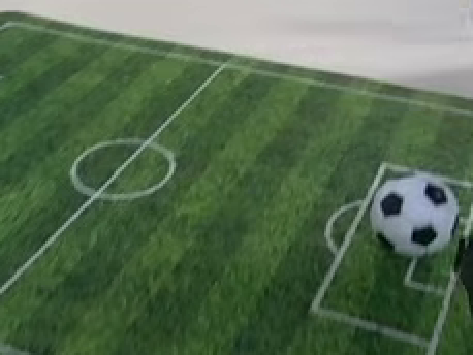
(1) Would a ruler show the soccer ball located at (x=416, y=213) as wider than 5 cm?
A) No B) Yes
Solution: A
